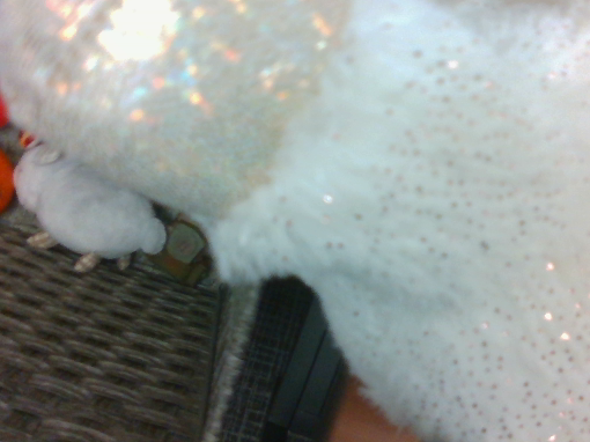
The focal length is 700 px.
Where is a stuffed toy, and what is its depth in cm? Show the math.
Pixel: (101, 220)
Endpoints: (14, 182), (138, 249)
Apparent size = √((138 - 14)² + (249 - 182)²) = 141 px
Real size ≈ 12.9 cm
Distance from the camera = focal length × real size / apparent size = 700 × 12.9 / 141 = 64.0 cm
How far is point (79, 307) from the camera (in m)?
0.52
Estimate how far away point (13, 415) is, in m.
0.34
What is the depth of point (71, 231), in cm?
59.2
